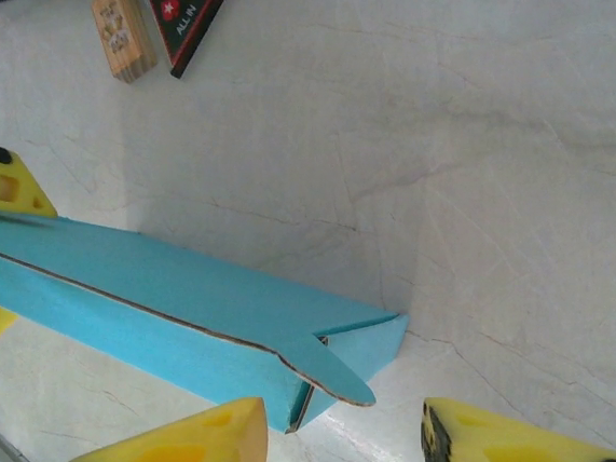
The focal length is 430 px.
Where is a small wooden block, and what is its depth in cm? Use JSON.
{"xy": [121, 37], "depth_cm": 28.8}
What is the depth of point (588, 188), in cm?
20.6
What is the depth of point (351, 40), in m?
0.248
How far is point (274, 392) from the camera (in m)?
0.128
